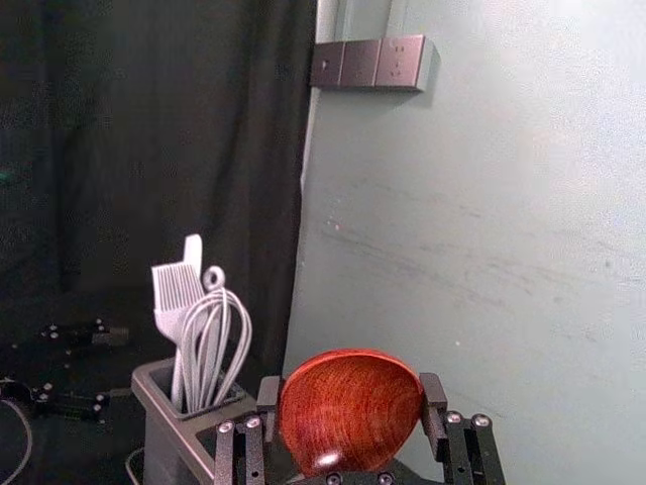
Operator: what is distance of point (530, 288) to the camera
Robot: Judging by eye, point (530, 288) is 63.4 centimeters from the camera.
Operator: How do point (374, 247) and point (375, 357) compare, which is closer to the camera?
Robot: Comparing point (374, 247) and point (375, 357), the smaller distance from the camera belongs to point (375, 357).
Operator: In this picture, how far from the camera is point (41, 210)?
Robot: Along the camera's viewing axis, point (41, 210) is 67.4 centimeters out.
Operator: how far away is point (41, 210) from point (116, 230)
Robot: In the real scene, point (116, 230) and point (41, 210) are separated by 13.2 centimeters, point to point.
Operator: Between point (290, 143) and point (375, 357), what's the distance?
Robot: The Euclidean distance from point (290, 143) to point (375, 357) measures 78.7 centimeters.
